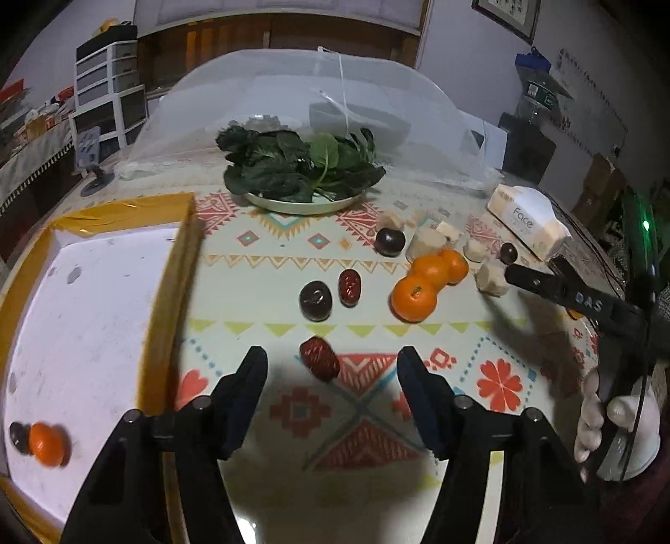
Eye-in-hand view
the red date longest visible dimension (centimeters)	3
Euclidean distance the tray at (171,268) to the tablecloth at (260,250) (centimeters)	9
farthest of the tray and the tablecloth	tablecloth
